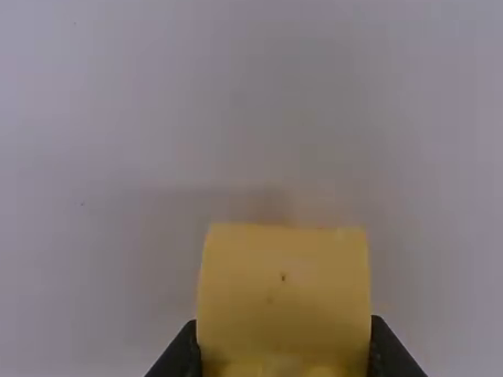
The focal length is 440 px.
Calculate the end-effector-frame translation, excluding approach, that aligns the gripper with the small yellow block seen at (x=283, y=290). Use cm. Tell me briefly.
Correction is 0.1 centimeters left and 2.1 centimeters up.
